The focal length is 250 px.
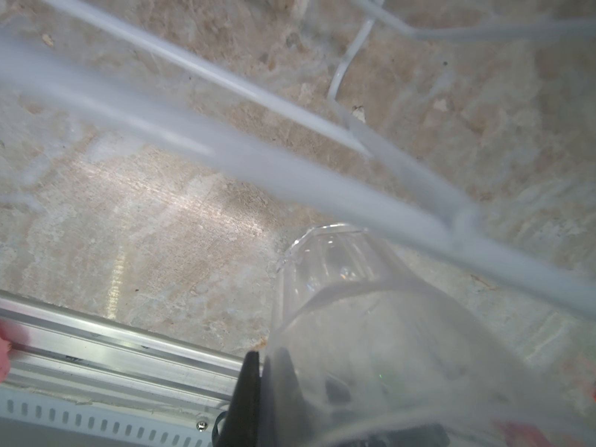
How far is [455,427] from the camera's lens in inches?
4.85

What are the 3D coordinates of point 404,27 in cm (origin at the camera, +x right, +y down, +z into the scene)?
(4.9, -8.6, 12.5)

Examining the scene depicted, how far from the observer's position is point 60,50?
4.09 inches

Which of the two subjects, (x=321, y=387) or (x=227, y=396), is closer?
(x=321, y=387)

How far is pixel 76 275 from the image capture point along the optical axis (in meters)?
0.149

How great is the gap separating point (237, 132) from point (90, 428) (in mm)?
279

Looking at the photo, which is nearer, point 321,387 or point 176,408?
point 321,387

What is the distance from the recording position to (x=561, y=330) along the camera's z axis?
0.224m

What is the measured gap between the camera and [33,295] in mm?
150

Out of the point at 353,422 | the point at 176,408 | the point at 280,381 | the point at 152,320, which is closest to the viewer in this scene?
the point at 280,381

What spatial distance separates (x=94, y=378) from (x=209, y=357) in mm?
97

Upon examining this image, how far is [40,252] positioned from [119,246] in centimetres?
5.1

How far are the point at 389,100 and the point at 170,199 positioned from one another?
0.130 m

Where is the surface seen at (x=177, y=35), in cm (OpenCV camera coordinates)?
(-5.7, -8.2, 11.0)

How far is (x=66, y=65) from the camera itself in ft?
0.349

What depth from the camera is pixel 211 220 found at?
0.485ft

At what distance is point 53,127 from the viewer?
0.115 meters
